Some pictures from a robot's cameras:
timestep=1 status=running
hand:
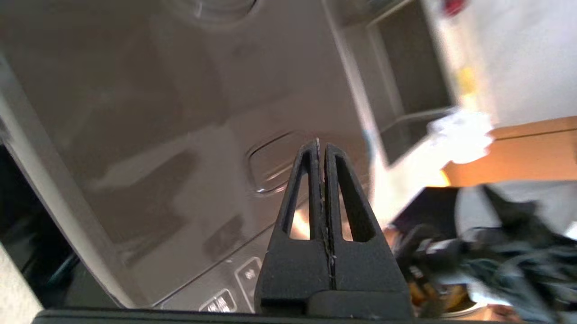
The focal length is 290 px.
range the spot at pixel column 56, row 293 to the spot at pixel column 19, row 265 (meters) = 0.041
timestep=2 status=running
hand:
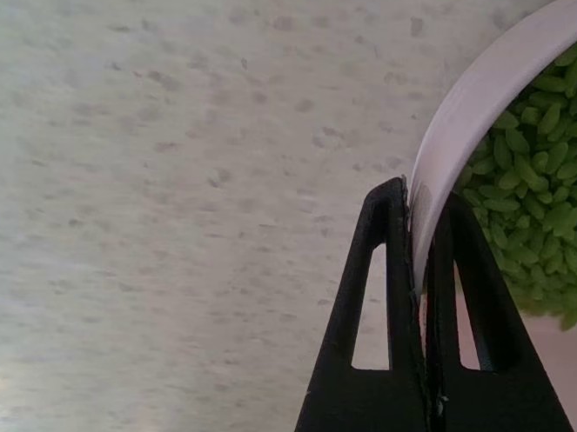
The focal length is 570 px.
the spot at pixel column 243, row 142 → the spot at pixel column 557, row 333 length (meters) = 0.107
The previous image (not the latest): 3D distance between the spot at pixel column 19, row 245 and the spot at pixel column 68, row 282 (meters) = 0.056
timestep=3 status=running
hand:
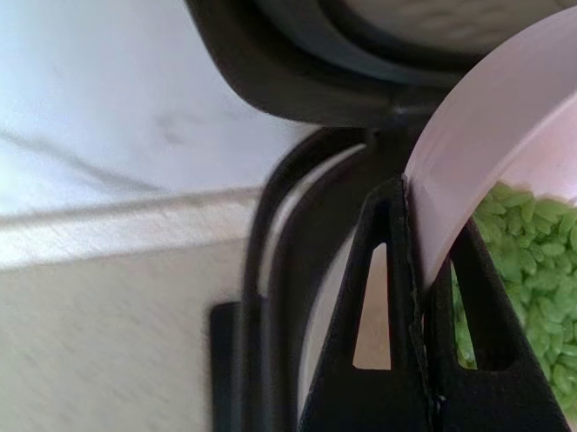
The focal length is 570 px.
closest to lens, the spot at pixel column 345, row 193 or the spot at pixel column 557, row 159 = spot at pixel column 557, row 159
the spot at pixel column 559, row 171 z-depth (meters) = 0.165
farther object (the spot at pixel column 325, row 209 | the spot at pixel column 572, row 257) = spot at pixel column 325, row 209
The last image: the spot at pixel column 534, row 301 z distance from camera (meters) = 0.164
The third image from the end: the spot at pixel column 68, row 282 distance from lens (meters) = 0.287
